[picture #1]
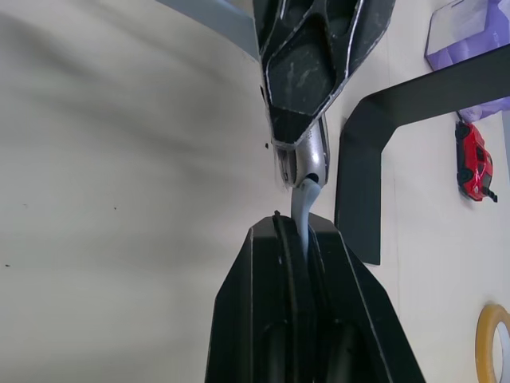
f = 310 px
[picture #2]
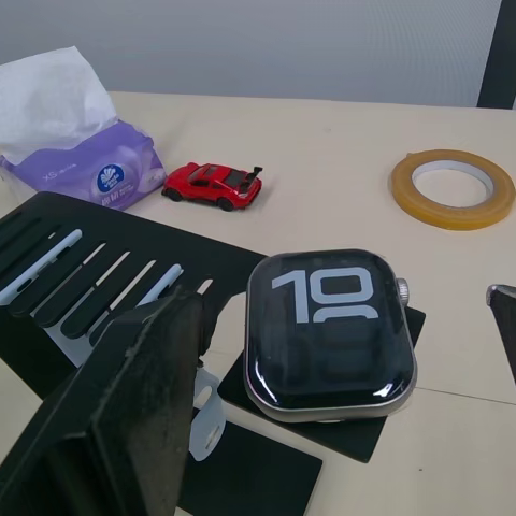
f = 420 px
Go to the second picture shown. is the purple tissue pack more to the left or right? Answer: left
